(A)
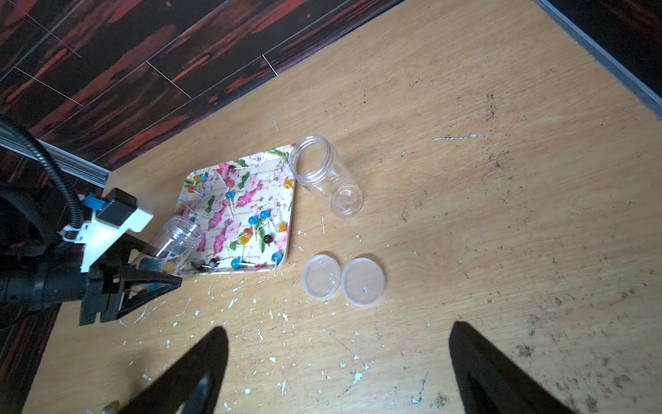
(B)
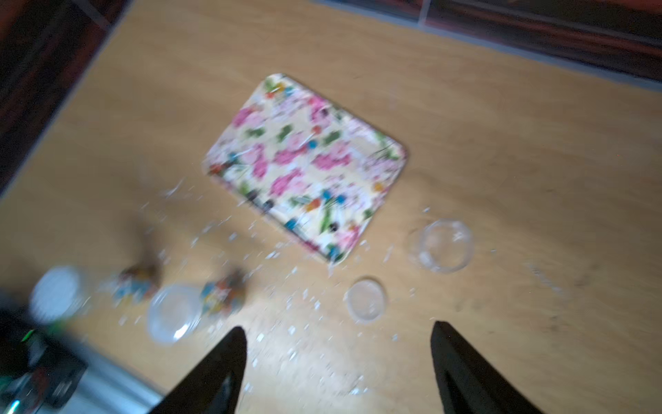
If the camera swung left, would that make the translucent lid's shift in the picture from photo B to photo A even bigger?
yes
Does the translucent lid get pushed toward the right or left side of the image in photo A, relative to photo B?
right
